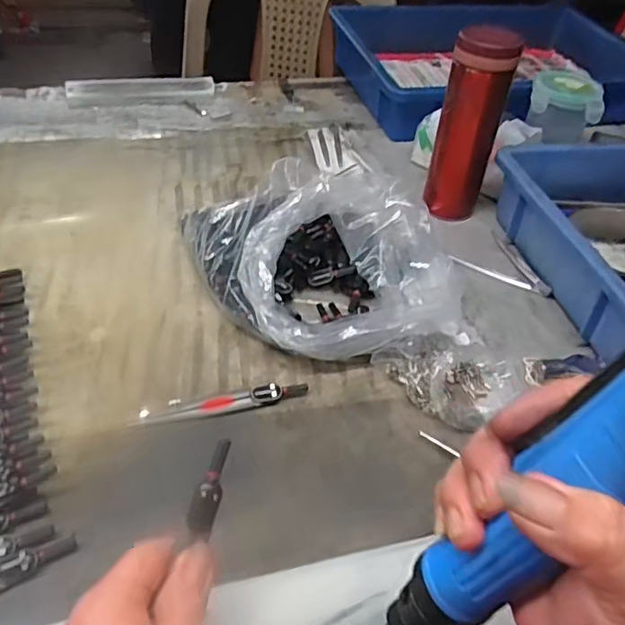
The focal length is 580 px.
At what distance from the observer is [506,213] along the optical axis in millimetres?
625

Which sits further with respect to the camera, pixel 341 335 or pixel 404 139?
pixel 404 139

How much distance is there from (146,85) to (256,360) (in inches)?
21.25

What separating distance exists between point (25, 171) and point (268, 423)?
428 millimetres

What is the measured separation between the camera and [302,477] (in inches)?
15.77

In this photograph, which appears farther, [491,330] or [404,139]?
[404,139]

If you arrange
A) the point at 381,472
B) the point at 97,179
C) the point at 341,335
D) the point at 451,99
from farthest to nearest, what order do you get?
the point at 97,179
the point at 451,99
the point at 341,335
the point at 381,472

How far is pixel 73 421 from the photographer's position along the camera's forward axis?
41.5 cm

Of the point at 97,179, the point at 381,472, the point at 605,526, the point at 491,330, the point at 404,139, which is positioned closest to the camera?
the point at 605,526

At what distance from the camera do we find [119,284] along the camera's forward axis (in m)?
0.528

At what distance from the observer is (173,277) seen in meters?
0.534

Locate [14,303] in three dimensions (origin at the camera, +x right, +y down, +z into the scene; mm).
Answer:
(-244, -7, 479)

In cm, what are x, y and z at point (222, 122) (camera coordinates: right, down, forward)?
(-11.9, -25.0, 77.0)

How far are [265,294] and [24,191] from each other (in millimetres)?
338

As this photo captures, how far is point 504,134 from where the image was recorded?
671mm

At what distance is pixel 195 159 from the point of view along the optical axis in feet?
2.288

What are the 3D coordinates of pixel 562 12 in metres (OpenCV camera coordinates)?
(0.425, -0.511, 0.992)

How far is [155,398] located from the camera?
436 millimetres

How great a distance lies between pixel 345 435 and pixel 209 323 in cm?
15.2

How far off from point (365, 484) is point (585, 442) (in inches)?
9.19

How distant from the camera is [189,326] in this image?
1.609ft

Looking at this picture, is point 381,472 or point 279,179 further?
point 279,179

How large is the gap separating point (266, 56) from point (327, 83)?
0.320 meters
